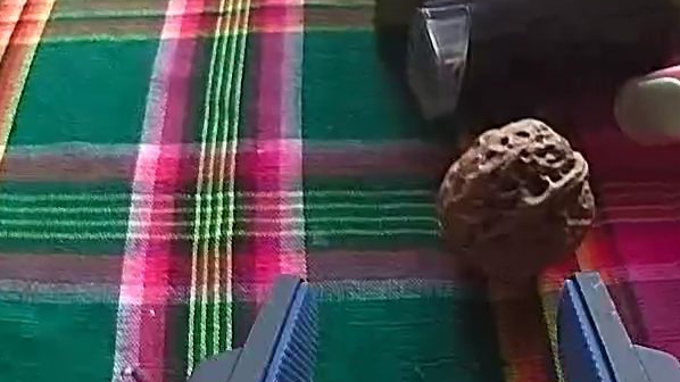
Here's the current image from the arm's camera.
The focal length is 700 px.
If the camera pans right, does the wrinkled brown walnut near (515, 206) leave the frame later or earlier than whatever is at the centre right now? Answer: Later.
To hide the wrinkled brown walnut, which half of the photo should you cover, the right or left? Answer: Right.
